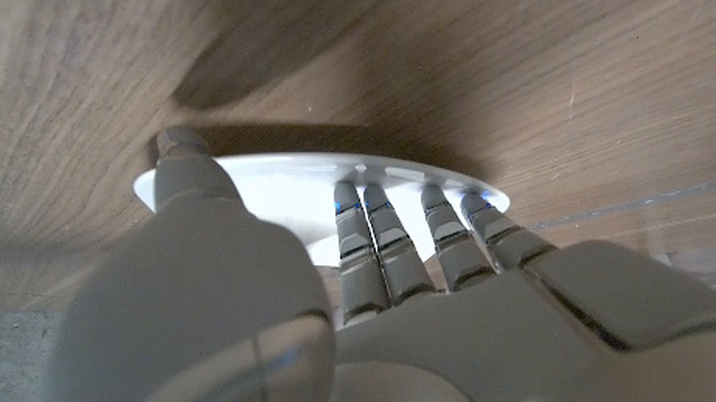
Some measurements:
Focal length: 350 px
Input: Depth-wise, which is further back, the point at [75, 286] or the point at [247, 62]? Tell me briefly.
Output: It's the point at [75, 286].
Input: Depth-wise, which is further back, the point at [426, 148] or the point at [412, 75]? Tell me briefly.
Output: It's the point at [426, 148].
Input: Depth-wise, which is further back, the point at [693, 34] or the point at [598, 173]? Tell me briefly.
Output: It's the point at [598, 173].
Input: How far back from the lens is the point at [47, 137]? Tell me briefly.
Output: Approximately 17.0 centimetres.
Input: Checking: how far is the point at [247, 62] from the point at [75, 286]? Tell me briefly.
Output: Approximately 52.2 centimetres.
